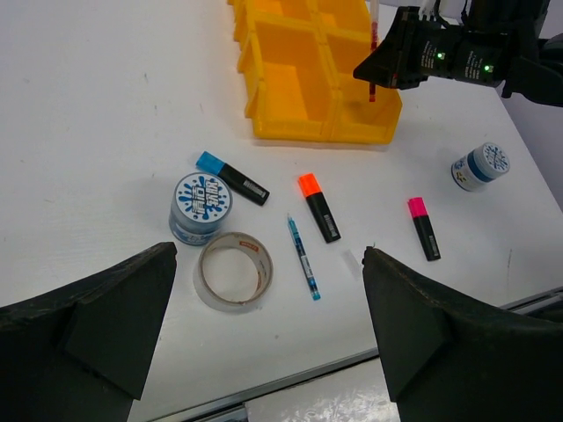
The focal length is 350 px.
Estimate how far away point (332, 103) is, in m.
0.503
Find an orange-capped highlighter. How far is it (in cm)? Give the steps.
Pixel: (311, 191)
Edges: (305, 175), (333, 240)
Span in the image = √((333 - 305)² + (240 - 175)²) = 71 px
Real span ≈ 10.3 cm
Depth = focal length · real span / span in the image = 350 · 10.3 / 71 = 50.8 cm
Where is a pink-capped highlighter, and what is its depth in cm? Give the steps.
Pixel: (419, 213)
Edges: (413, 197), (434, 259)
Span in the image = √((434 - 413)² + (259 - 197)²) = 65 px
Real span ≈ 10.4 cm
Depth = focal length · real span / span in the image = 350 · 10.4 / 65 = 56.0 cm
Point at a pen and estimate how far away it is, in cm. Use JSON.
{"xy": [294, 232], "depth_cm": 47.1}
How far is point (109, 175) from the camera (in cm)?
41.7
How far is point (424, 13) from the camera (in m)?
0.427
